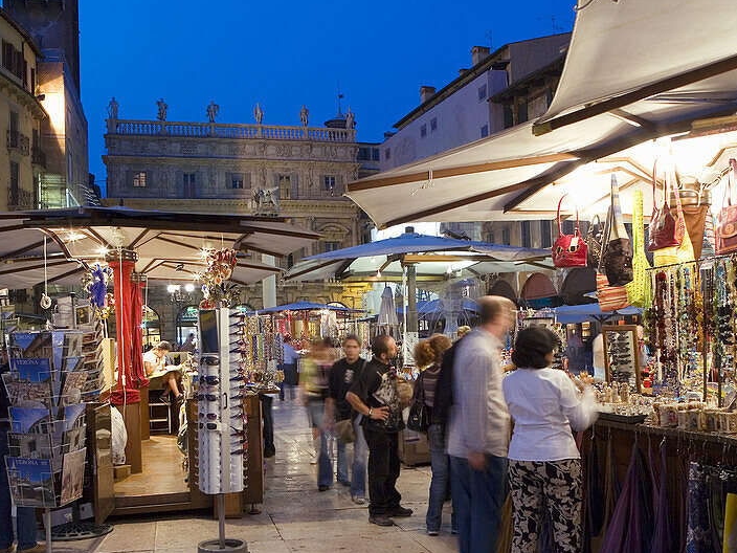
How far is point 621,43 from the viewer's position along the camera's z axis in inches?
139

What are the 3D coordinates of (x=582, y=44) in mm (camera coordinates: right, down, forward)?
(846, -916, 3481)

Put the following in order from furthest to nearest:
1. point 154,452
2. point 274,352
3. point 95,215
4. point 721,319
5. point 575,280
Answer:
point 274,352 > point 575,280 > point 154,452 > point 95,215 > point 721,319

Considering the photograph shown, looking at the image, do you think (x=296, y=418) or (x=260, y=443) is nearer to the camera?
(x=260, y=443)

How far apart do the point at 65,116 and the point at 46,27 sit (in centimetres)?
887

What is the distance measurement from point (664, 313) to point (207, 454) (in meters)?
3.08

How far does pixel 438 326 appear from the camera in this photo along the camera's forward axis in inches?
533

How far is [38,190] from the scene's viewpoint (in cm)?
4139

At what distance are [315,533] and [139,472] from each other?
7.43 ft

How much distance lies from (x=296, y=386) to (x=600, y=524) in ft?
69.2

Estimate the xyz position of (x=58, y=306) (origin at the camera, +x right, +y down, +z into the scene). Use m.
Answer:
(-2.88, 0.27, 8.33)

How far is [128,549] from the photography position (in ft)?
21.7

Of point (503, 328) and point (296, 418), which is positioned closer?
point (503, 328)

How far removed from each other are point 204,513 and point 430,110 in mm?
35976

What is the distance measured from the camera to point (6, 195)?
36476 mm

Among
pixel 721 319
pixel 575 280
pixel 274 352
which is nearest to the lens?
pixel 721 319

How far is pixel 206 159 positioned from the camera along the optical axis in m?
53.0

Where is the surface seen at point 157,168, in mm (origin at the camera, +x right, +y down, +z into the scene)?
(-12482, -6425, 52623)

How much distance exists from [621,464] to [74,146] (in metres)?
48.6

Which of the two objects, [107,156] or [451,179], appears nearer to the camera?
[451,179]

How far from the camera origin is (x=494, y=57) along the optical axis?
1339 inches

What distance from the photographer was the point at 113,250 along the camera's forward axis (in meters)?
9.23

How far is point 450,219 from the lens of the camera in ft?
25.0
